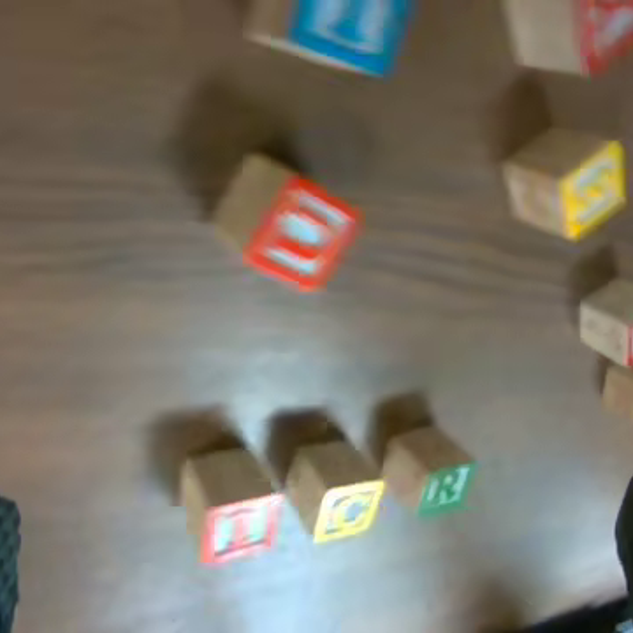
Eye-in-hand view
Fingertips: closer than 44mm to the cube seen at 289,227? No
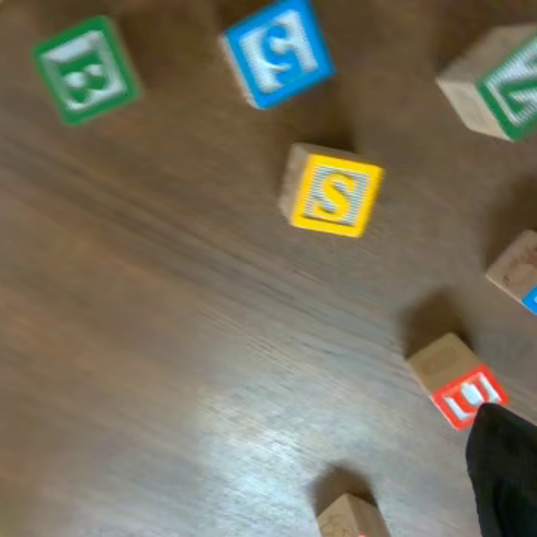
Fingertips: closer than 400mm to the cube seen at 509,83? Yes
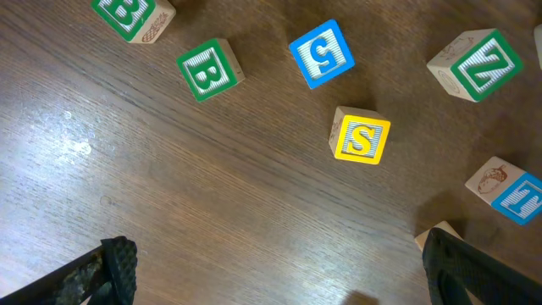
Fingertips: closer than 300mm to the cube seen at 477,63? Yes
